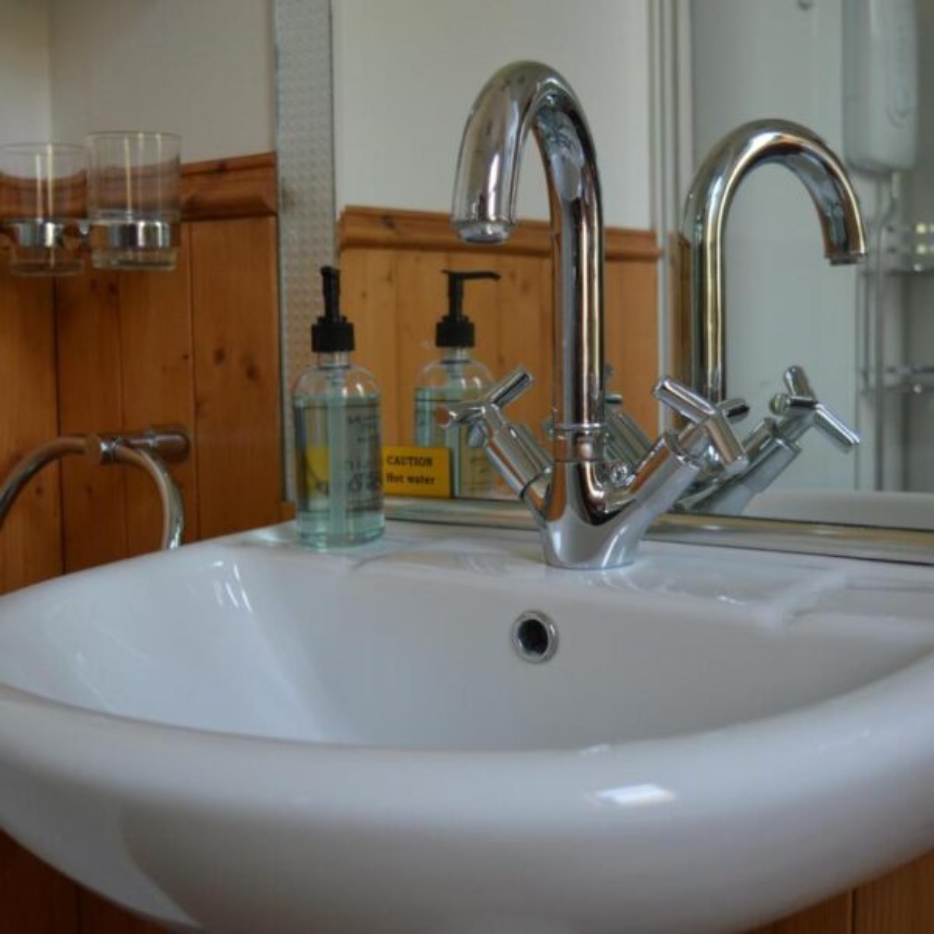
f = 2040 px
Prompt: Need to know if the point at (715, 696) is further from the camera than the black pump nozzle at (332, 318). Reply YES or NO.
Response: NO.

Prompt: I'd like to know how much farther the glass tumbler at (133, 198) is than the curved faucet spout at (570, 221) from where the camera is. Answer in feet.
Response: 0.9

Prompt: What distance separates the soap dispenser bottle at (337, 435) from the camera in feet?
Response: 4.5

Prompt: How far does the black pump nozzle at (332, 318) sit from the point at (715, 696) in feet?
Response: 1.3

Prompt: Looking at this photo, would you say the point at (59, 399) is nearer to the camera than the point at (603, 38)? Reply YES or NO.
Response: NO.

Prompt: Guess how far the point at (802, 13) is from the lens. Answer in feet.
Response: 4.3

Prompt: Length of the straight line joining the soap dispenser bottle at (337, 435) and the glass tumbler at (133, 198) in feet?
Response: 1.0

